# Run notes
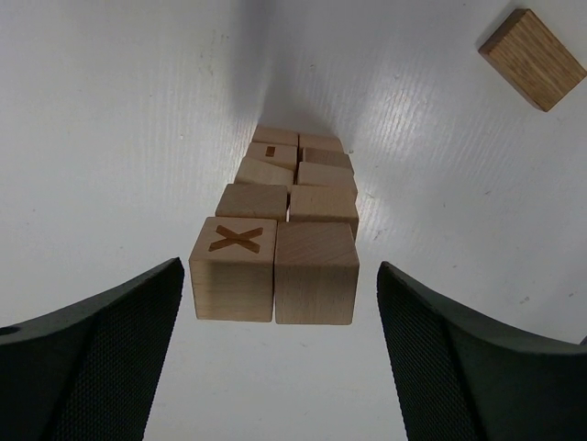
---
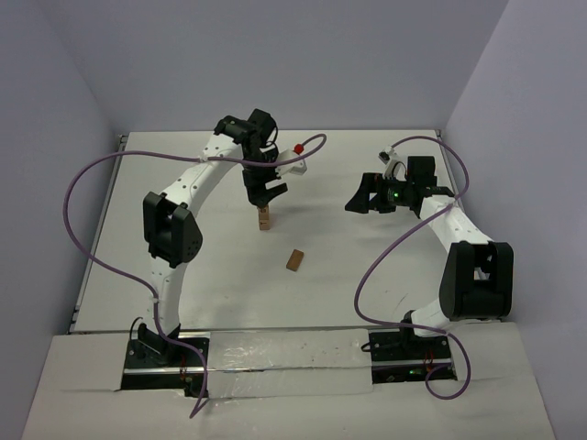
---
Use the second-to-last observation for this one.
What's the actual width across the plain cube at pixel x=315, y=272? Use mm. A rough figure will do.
30 mm.
